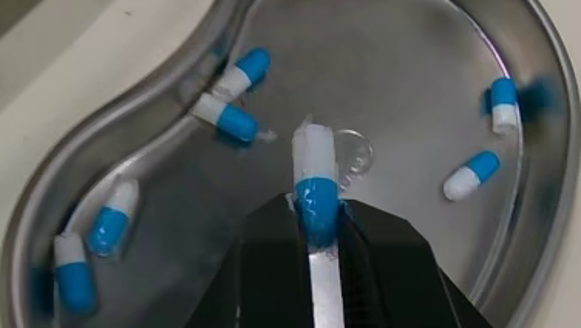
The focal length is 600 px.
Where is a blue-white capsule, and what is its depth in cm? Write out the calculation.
Position in the image: (73, 273)
Opposite edges: (65, 232), (81, 314)
Size in the image = √((81 - 65)² + (314 - 232)²) = 84 px
True size ≈ 2.0 cm
Depth = focal length × true size / size in the image = 600 × 2.0 / 84 = 14.3 cm
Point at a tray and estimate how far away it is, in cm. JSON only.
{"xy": [388, 20], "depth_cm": 19.6}
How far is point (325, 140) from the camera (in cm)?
12.5
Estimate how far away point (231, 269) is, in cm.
7.4
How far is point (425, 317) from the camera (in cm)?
6.7
